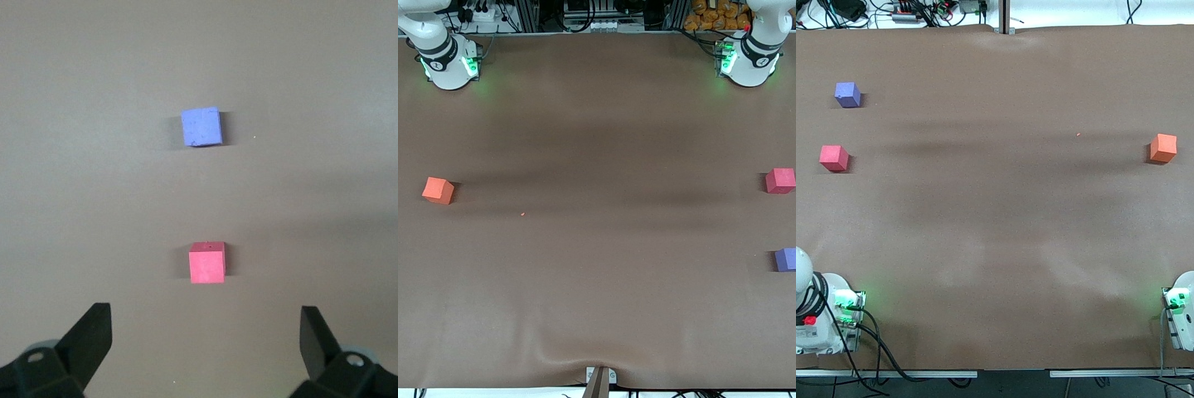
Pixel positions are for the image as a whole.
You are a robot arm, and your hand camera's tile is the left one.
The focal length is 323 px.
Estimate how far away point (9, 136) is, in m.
0.606
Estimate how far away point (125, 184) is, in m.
0.612
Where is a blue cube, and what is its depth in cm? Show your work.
Position in the image: (202, 128)
Opposite edges: (199, 109), (204, 146)
Apparent size = sqrt((204 - 199)^2 + (146 - 109)^2) = 37 px
True size ≈ 6.1 cm
Distance = focal length * true size / apparent size = 323 * 6.1 / 37 = 53.3 cm
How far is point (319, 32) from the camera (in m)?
0.560
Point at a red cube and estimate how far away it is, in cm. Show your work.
Position in the image: (207, 262)
Opposite edges: (207, 241), (207, 282)
Apparent size = 282 - 241 = 41 px
True size ≈ 7.8 cm
Distance = focal length * true size / apparent size = 323 * 7.8 / 41 = 61.4 cm
